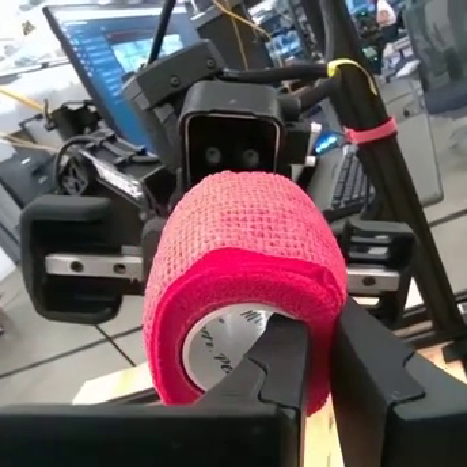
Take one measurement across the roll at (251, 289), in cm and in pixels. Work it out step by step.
True size ≈ 4.7 cm
Edge pixels: (147, 283), (346, 295)
Size in pixels = sqrt((346 - 147)^2 + (295 - 283)^2) = 199 px
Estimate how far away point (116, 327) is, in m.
3.534
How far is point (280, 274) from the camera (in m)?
0.094
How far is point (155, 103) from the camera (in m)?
0.254
